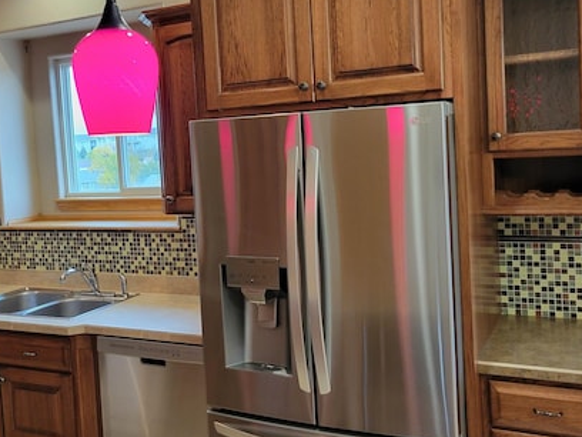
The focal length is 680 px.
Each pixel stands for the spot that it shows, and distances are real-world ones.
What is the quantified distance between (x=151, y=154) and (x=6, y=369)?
136cm

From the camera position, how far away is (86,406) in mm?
2850

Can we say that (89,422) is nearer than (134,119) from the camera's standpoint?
No

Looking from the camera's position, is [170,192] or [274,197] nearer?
[274,197]

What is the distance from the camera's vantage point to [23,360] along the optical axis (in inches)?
116

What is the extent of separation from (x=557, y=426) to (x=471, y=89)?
1039mm

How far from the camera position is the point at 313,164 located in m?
2.07

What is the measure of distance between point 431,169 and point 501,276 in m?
0.89

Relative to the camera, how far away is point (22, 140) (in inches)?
153

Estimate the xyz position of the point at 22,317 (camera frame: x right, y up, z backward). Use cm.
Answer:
(-121, -45, -298)

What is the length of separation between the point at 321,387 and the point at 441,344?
1.31 feet

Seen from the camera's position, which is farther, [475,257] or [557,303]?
[557,303]

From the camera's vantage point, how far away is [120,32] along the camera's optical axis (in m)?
1.14

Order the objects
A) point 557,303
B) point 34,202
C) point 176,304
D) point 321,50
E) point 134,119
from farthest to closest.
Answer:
point 34,202 > point 176,304 > point 557,303 > point 321,50 > point 134,119

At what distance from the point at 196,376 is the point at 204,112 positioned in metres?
1.04

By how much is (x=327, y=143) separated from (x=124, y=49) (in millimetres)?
1007

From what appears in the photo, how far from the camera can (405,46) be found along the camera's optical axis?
6.68ft

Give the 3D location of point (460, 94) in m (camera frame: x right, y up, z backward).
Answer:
(0.50, 0.37, -2.04)

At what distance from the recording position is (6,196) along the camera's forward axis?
12.4 ft

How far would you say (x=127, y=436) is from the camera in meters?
2.83

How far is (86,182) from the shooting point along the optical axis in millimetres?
3942

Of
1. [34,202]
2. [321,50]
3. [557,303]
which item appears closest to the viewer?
[321,50]

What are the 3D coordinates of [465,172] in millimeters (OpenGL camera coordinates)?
(517, 140, -2063)
